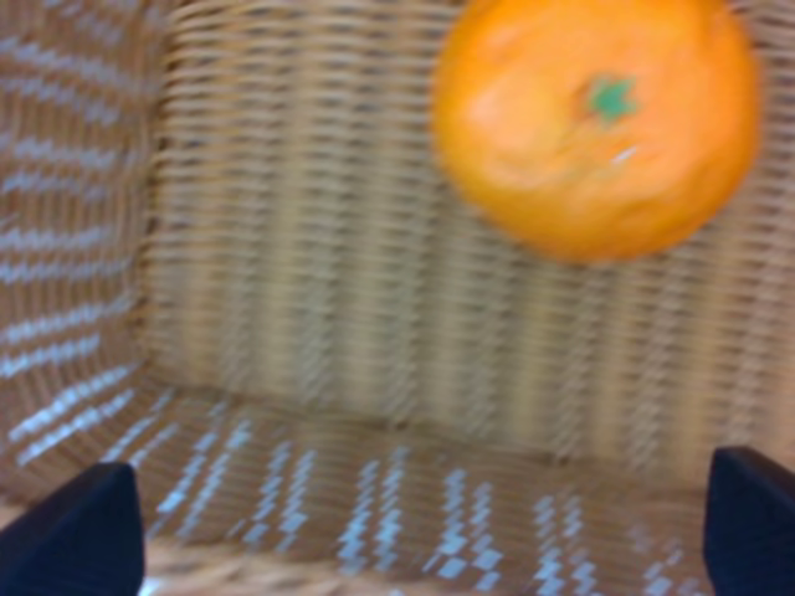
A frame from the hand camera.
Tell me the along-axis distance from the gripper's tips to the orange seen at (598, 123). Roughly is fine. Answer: 0.06 metres.
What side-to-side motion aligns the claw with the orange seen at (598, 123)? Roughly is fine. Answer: Right 0.04 metres.
